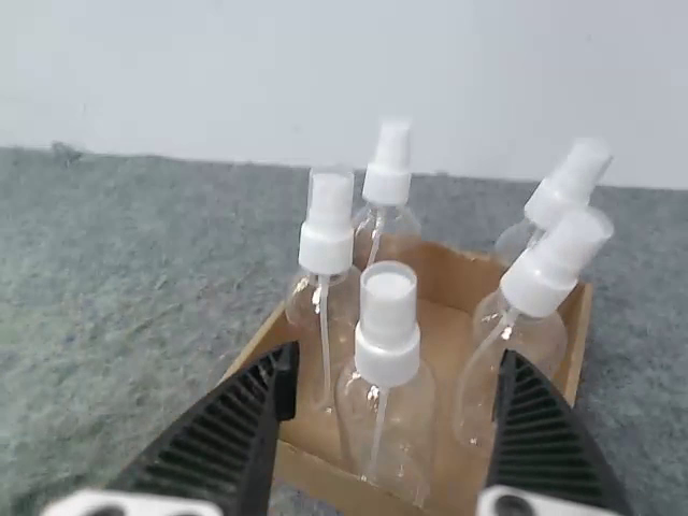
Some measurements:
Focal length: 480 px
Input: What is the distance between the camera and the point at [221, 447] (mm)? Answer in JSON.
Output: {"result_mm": 91}
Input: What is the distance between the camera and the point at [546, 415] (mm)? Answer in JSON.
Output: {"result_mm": 96}
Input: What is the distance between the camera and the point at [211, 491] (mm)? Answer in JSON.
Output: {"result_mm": 81}
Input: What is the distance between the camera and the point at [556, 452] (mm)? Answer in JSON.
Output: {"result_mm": 87}
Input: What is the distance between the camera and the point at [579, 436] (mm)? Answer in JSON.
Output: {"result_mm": 89}
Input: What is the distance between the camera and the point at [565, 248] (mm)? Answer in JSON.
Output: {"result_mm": 173}
